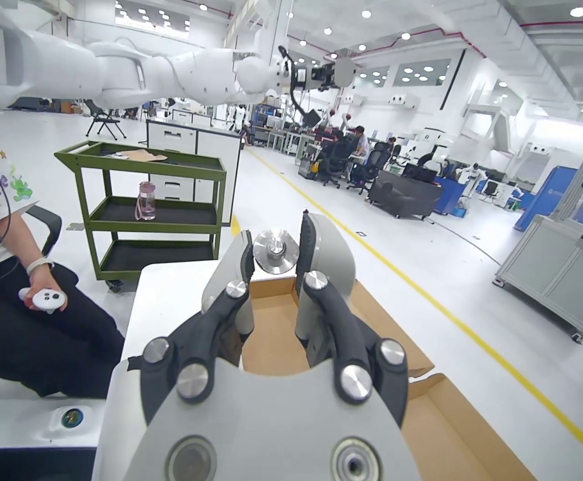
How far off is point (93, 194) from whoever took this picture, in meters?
2.09 meters
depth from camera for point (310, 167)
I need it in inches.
162 inches
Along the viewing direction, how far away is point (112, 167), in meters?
0.92 meters
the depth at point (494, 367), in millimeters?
1156 millimeters
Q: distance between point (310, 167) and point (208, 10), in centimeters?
511 centimeters
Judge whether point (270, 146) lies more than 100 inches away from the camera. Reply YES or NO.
YES
